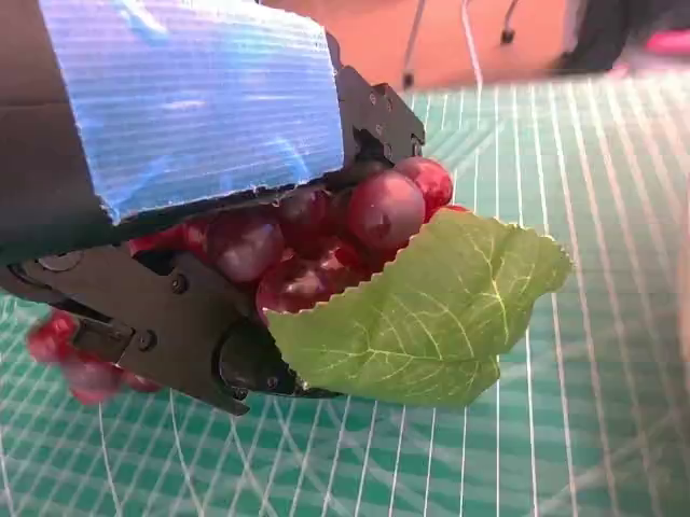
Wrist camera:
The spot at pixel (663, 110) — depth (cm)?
23.8cm
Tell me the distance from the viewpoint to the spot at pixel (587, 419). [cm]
13.4cm
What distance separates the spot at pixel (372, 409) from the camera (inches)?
6.0in
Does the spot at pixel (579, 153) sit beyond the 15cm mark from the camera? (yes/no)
Yes
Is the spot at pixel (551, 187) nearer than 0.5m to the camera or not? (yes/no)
Yes
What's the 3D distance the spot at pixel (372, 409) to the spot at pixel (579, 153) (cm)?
17.8cm
